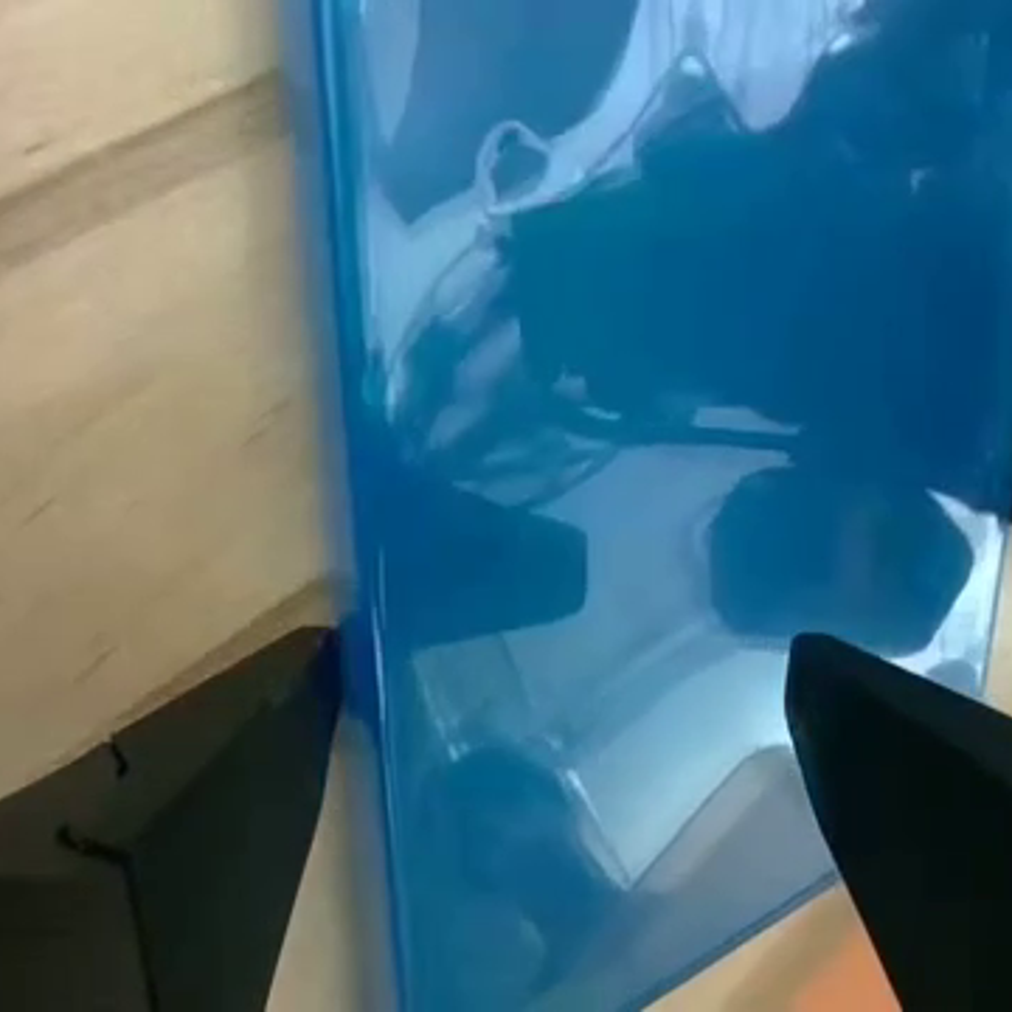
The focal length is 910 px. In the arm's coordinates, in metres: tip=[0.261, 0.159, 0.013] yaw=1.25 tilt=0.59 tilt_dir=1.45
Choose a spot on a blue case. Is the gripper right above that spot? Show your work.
Blue case: at (678, 209)
Spot straight below the gripper: (522, 649)
Error right in the image ≈ 0.022 m
Error up in the image ≈ 0.055 m
Image right, in the arm's axes = (cos(yaw), sin(yaw)) = (cos(1.25), sin(1.25)) = (0.315, 0.949)
Image up, in the arm's axes = (-sin(yaw), cos(yaw)) = (-0.949, 0.315)
Move = error right * image right + error up * image up = 0.022 * (0.315, 0.949) + 0.055 * (-0.949, 0.315) = (-0.045, 0.038) m
Target = tip + move = (0.261, 0.159) + (-0.045, 0.038) = (0.216, 0.197) m
Length of the move = sqrt((-0.045)^2 + 0.038^2) = 0.059 m
Lined up (within 0.02 m)? 0.059 >= 0.02, so no
